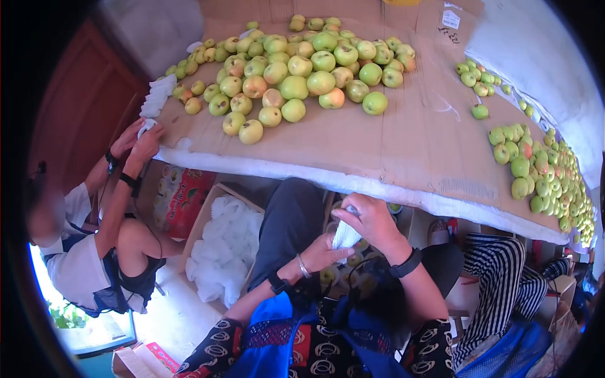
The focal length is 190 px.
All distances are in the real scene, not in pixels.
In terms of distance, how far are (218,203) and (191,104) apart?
0.354 m

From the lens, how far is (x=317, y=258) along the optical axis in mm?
345

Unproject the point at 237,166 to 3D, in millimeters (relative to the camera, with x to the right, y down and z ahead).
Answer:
(-205, -72, 445)

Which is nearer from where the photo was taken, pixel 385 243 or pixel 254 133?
pixel 385 243

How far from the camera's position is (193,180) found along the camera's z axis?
0.725 m

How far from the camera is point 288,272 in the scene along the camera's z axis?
0.341 metres

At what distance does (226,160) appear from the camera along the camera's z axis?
1.475ft

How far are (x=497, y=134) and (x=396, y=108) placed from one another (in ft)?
1.205

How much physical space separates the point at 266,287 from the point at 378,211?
249 millimetres

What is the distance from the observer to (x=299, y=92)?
419mm

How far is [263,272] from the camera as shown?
0.382 m

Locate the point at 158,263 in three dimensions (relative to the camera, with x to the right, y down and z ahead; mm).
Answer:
(-632, 267, 518)

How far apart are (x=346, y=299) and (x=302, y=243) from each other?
16.2cm

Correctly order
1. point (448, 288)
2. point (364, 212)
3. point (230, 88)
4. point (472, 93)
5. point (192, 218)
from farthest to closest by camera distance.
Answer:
point (192, 218) > point (472, 93) > point (230, 88) > point (448, 288) > point (364, 212)

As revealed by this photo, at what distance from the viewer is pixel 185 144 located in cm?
47.3

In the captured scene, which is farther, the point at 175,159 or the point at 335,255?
the point at 175,159

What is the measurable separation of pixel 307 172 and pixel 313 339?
1.105ft

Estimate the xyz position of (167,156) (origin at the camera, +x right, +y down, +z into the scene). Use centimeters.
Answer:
(-49.0, -12.3, 46.7)

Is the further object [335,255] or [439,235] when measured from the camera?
[439,235]

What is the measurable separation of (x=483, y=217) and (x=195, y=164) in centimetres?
82.4

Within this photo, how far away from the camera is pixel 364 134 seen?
0.453 m

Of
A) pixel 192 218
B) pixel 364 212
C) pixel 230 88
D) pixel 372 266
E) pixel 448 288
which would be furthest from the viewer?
pixel 192 218

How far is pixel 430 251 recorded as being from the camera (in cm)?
44.3
